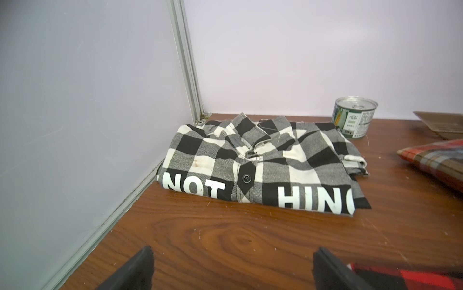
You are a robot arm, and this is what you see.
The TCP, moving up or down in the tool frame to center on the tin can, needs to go 0.010 m up.
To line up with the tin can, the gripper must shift right.
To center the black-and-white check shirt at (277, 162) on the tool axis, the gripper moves 0.074 m right and 0.047 m down.
